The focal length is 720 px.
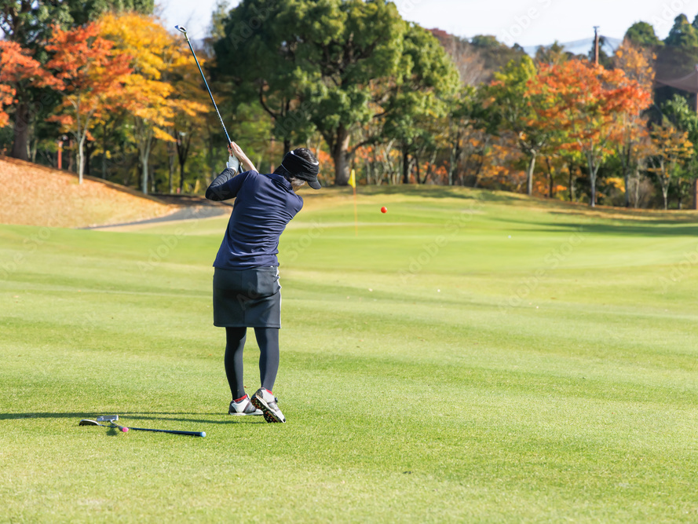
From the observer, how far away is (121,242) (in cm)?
2566

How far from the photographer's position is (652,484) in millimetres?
4122

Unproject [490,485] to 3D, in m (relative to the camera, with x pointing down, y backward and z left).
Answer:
(1.25, -4.02, -0.79)

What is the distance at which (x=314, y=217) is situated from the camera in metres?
41.8

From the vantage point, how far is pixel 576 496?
3888 millimetres

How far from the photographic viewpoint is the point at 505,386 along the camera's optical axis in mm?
7042

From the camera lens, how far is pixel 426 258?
22.9 meters

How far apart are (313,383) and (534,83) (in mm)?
45212

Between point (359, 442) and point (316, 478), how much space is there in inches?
29.5

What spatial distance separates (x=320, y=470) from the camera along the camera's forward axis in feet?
13.8

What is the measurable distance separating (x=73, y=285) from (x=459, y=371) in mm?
9784

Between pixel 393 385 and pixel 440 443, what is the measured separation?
6.62 feet

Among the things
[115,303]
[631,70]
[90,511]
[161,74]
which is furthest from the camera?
[631,70]

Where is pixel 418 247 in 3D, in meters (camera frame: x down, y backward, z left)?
(-0.50, -25.64, -2.47)

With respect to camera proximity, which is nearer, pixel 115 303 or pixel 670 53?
pixel 115 303

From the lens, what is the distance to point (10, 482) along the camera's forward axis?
3916 mm

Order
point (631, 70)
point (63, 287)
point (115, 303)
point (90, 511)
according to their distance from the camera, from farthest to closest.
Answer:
point (631, 70)
point (63, 287)
point (115, 303)
point (90, 511)

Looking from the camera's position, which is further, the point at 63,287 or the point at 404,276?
the point at 404,276

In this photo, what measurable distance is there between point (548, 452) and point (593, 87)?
44978 millimetres

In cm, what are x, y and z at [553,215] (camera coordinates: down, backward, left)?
(-298, -4621, -1315)

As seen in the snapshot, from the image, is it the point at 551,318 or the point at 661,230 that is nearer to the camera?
the point at 551,318

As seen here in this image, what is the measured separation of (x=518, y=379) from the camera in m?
7.37

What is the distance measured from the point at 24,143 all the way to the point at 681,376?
46.9 m
